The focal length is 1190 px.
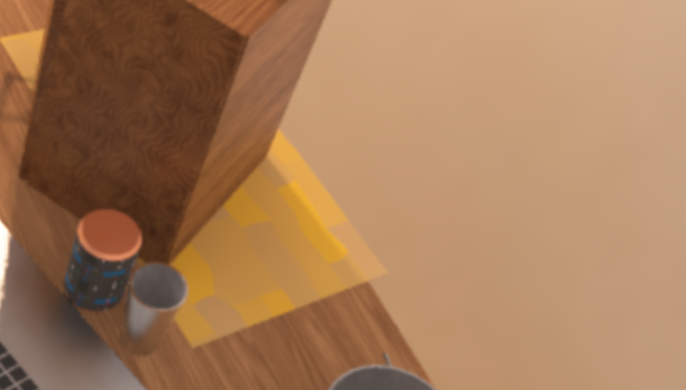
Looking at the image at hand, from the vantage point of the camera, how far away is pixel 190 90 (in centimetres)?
127.9

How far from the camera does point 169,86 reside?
1.290 m

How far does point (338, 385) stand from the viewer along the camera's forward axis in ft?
4.461

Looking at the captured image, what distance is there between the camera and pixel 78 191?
1464 mm

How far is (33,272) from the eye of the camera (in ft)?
4.614

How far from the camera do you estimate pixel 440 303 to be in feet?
6.740

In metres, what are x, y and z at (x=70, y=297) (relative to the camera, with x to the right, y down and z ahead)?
(-0.322, 0.122, 1.405)

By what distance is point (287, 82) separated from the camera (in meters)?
1.512

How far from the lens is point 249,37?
3.955 ft

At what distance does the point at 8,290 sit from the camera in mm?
1379
